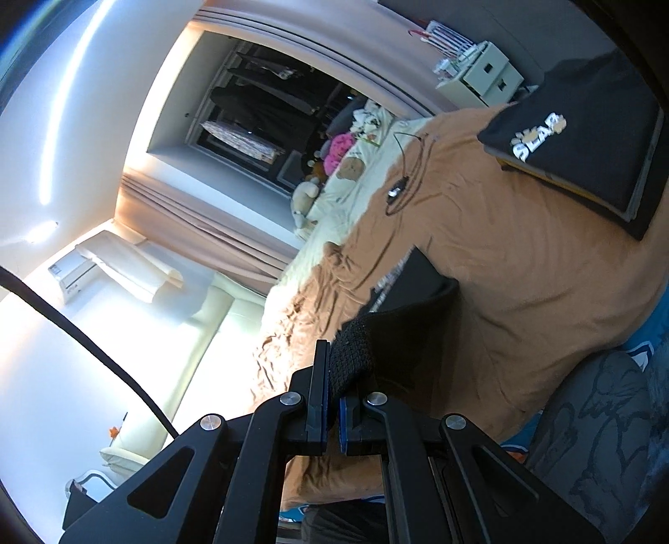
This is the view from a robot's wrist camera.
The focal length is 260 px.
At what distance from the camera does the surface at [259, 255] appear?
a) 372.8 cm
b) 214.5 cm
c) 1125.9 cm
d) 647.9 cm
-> b
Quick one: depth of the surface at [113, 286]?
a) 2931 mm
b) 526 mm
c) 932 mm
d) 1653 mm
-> d
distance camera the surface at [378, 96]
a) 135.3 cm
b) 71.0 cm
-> a
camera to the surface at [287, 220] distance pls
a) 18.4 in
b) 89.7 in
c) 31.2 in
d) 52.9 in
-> b
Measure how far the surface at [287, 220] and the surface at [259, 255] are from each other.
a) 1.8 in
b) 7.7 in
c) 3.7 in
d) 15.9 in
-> d
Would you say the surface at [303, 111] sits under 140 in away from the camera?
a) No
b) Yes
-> b
